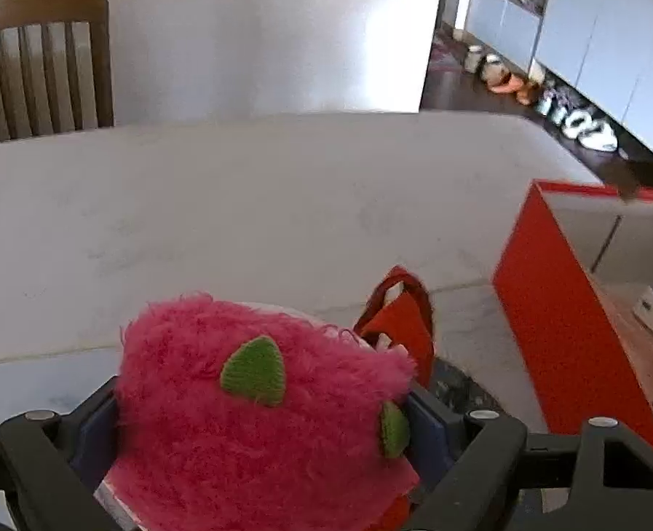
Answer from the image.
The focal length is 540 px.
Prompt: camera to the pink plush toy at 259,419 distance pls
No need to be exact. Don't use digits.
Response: Eleven centimetres.

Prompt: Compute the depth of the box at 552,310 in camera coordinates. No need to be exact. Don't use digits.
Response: Thirty-six centimetres.

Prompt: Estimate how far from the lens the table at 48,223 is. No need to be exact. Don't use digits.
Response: Forty-four centimetres.

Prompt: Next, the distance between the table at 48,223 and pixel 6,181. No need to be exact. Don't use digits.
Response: Nine centimetres.

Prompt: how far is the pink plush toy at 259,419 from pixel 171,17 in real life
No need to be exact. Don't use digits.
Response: One hundred eighteen centimetres.

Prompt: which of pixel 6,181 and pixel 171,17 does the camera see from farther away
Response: Pixel 171,17.

